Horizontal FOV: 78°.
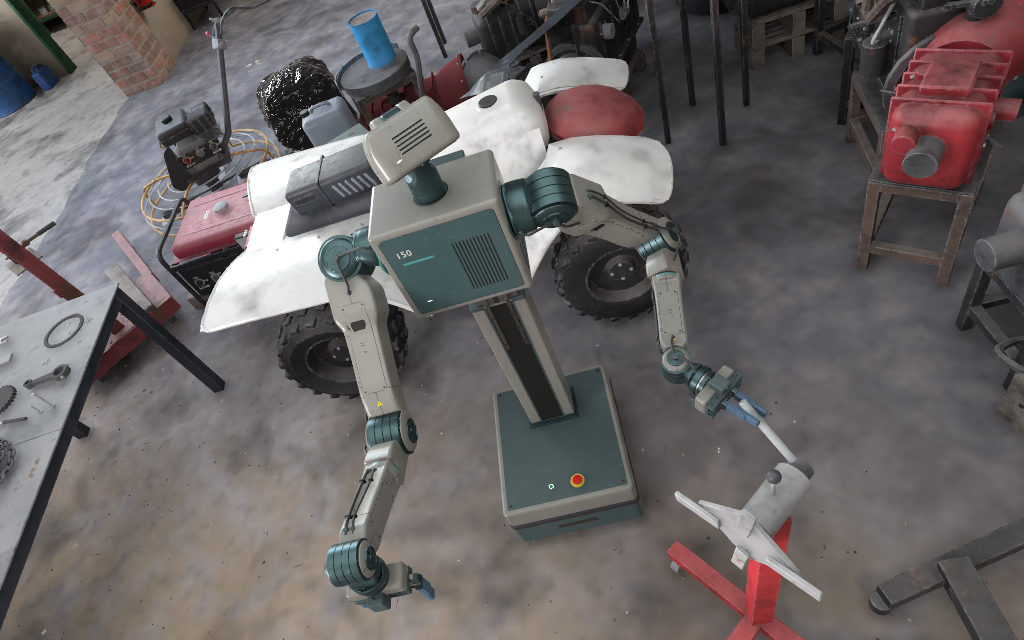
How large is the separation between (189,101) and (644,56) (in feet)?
14.520

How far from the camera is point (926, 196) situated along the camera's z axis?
2186mm

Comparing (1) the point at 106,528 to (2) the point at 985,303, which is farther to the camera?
(1) the point at 106,528

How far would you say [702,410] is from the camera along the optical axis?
4.585 ft

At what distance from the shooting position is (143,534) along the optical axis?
2.832 m

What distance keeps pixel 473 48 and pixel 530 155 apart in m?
2.871

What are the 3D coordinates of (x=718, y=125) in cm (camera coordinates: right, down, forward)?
(106.2, -100.0, 325.3)

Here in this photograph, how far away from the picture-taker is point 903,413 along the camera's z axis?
7.111 feet

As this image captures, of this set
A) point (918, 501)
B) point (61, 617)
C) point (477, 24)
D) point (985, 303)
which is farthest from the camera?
point (477, 24)

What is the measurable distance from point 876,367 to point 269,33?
6.542m

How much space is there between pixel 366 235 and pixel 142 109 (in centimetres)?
621.4

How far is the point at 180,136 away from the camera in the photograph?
13.794 feet

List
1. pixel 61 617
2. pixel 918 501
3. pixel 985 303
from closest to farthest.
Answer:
pixel 918 501 → pixel 985 303 → pixel 61 617

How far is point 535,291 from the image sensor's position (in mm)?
3059

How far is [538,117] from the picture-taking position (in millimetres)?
2461

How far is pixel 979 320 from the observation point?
84.82 inches

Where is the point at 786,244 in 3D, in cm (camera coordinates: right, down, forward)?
(120.7, -33.2, 278.2)

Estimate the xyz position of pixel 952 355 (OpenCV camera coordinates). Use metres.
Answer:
(1.563, 0.126, 2.244)

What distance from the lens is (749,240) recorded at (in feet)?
9.383

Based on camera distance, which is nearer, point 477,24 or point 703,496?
point 703,496

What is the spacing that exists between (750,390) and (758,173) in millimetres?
1263

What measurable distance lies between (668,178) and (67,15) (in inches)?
254.85
